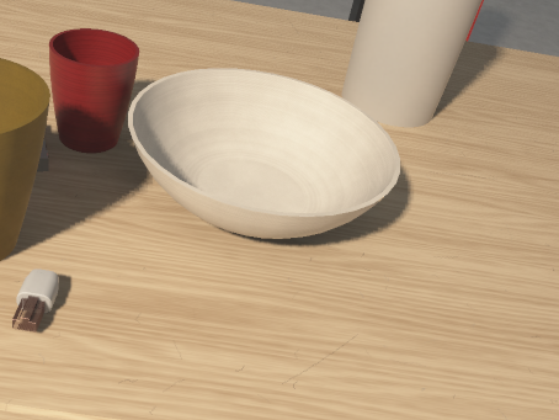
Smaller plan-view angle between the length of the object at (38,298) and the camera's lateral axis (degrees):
90°
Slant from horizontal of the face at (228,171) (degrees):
0°
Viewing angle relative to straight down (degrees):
54°
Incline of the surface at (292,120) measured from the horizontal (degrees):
51°
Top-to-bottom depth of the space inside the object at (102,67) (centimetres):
7 cm
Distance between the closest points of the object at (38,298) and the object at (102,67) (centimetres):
13 cm
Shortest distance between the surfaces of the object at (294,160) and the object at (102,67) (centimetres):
1 cm
